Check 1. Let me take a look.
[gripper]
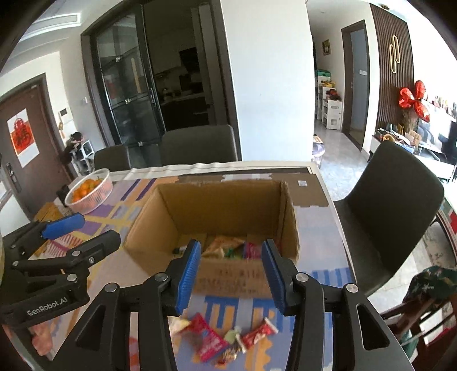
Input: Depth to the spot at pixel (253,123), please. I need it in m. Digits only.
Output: 1.27
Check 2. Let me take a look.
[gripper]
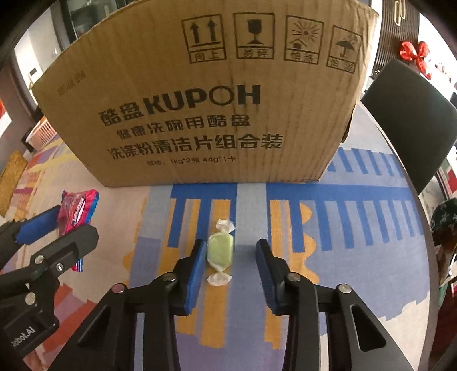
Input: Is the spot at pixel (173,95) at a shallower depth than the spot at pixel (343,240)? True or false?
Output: True
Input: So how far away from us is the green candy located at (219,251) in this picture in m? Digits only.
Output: 0.12
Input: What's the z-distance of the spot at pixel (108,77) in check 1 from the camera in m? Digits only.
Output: 1.21
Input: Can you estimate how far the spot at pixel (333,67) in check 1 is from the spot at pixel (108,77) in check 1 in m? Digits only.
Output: 3.86
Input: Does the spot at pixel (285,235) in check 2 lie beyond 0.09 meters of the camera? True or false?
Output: True
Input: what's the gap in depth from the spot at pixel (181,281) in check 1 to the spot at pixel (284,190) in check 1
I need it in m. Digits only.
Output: 0.20
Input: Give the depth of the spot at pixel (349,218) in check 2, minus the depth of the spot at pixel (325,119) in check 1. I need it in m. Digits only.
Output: -2.81
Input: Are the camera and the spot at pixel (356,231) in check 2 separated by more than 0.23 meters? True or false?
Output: False
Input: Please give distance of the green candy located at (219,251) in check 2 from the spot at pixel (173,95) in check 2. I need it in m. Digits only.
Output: 0.10
